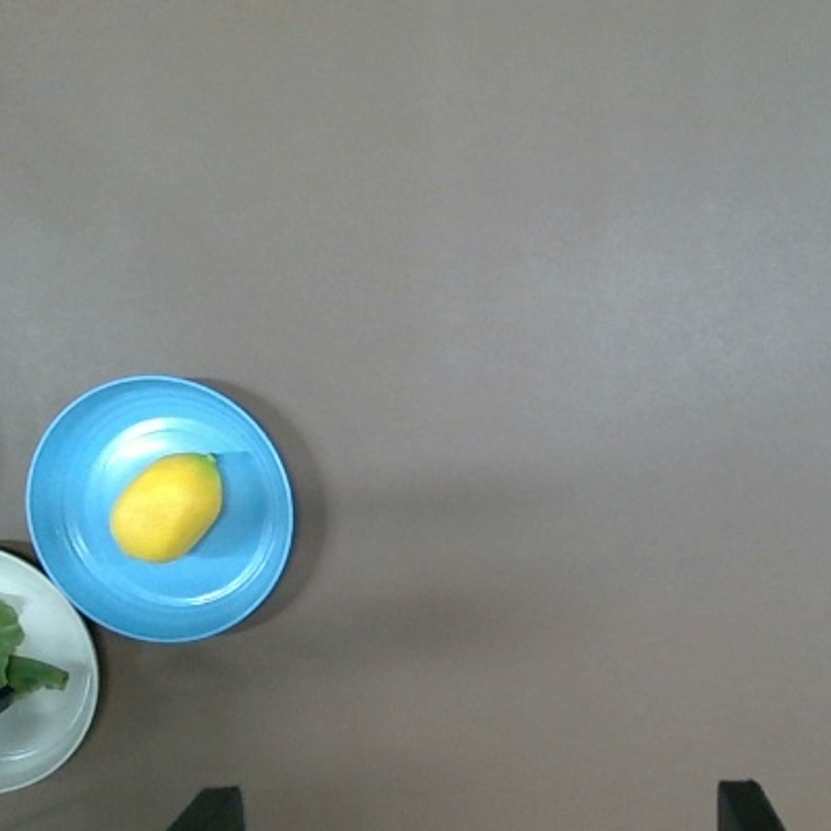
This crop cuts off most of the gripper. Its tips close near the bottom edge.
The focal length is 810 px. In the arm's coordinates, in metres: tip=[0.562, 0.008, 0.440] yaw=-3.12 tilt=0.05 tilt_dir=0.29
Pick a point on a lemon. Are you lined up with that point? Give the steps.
Lemon: pixel (169, 507)
Where the gripper would land: (542, 508)
Error right in the picture ≈ -0.248 m
Error up in the picture ≈ 0.011 m
Picture right, in the arm's axes = (cos(yaw), sin(yaw)) = (cos(-3.12), sin(-3.12)) = (-1.000, -0.022)
Picture up, in the arm's axes = (-sin(yaw), cos(yaw)) = (0.022, -1.000)
Move = error right × picture right + error up × picture up = -0.248 × (-1.000, -0.022) + 0.011 × (0.022, -1.000) = (0.248, -0.006) m
Target = tip + move = (0.562, 0.008) + (0.248, -0.006) = (0.810, 0.002) m
Distance to move = √(0.248² + (-0.006)²) = 0.248 m
Lined up (within 0.02 m)? 0.248 ≥ 0.02, so no
